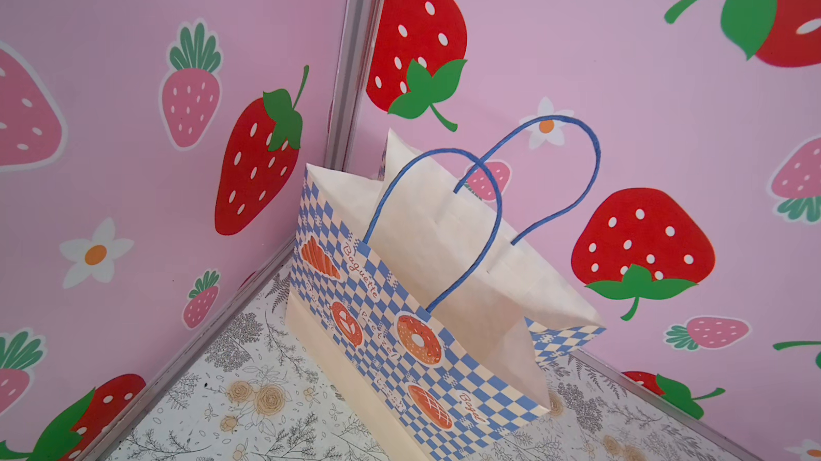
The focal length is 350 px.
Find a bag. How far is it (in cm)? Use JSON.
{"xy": [430, 352], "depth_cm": 28.1}
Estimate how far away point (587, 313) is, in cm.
30.1
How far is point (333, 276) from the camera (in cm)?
34.0
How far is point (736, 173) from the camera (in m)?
0.387
